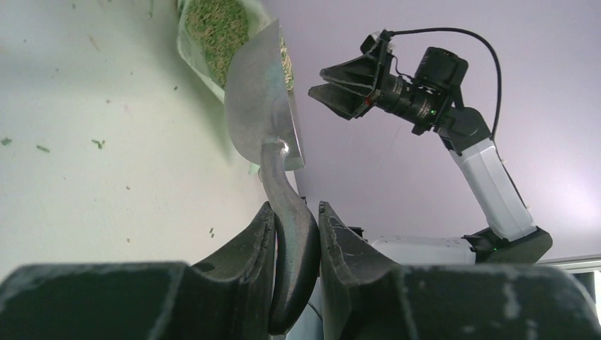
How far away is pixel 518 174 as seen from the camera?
0.798 m

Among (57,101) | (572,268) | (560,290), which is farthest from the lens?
(572,268)

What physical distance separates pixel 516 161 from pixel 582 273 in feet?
1.170

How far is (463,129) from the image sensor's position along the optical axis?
47.4 centimetres

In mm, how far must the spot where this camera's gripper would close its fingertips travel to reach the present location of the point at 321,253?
34

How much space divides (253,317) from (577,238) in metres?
1.066

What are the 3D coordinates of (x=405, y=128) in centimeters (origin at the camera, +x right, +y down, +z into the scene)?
(27.8, -11.5, 81.9)

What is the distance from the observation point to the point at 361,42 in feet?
2.593

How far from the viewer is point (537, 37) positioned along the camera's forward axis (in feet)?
2.374

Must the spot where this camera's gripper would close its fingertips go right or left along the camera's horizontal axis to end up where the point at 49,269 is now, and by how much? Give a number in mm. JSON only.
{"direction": "left", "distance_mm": 27}

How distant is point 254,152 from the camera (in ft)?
0.574

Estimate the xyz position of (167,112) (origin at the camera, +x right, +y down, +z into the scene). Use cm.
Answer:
(-13.2, -5.7, 29.7)

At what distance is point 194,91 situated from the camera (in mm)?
359

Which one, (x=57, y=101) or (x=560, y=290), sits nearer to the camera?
(x=560, y=290)

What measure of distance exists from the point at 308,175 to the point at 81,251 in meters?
0.724

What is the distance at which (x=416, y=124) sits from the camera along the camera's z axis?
20.08 inches

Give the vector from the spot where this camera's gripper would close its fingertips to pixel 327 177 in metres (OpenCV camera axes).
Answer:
(0.076, 0.000, 0.734)

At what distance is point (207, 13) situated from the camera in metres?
0.247

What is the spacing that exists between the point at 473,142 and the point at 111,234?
49.4 centimetres

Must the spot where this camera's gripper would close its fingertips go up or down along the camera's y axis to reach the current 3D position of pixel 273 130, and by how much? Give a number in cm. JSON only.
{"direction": "up", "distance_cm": 4.0}

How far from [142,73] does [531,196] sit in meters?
0.938

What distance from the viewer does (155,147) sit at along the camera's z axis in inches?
10.61

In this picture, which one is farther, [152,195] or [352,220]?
[352,220]

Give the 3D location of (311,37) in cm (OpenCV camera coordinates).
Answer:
(2.5, -35.6, 80.6)

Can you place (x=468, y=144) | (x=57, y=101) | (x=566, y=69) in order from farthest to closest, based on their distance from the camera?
(x=566, y=69)
(x=468, y=144)
(x=57, y=101)

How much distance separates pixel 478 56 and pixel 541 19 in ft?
0.505

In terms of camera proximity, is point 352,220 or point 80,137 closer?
point 80,137
